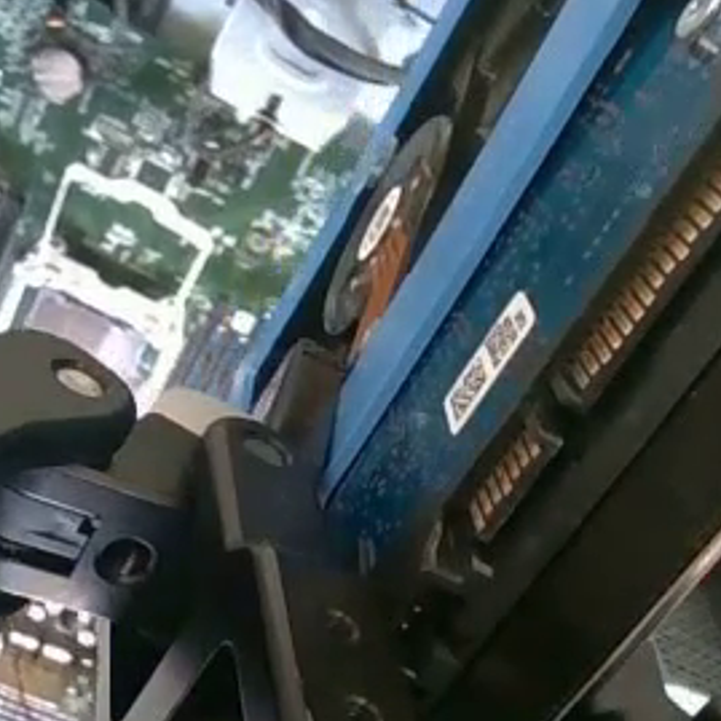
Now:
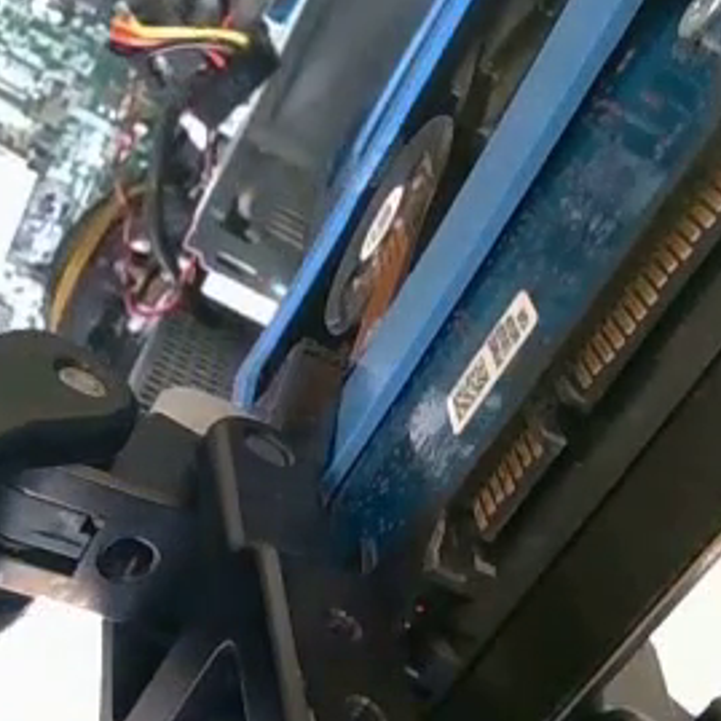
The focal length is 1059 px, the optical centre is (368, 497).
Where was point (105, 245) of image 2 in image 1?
hidden
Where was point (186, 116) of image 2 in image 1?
hidden
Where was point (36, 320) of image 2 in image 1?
hidden
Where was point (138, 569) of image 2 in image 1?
on the gripper
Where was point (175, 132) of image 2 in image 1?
hidden
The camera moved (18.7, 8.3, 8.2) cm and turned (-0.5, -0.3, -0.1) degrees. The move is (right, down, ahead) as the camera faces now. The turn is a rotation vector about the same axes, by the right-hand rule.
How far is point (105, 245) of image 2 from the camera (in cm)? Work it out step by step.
Same point in image 1: hidden, so can't triangulate
Depth by eye ≈ 37.0 cm
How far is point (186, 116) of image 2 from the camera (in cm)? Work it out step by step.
Same point in image 1: hidden, so can't triangulate
Depth by eye ≈ 36.4 cm
